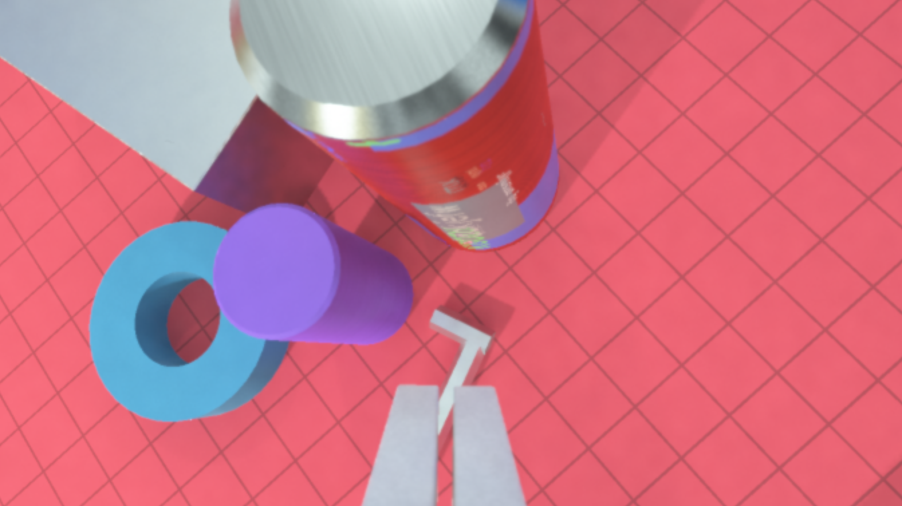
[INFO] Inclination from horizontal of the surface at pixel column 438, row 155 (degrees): 90
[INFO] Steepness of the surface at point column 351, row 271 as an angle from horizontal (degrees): 90
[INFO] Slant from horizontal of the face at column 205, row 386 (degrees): 0
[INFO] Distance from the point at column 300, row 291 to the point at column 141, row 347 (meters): 0.10
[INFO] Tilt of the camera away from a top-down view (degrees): 14
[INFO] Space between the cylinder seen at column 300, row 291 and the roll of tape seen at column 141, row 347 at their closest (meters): 0.01
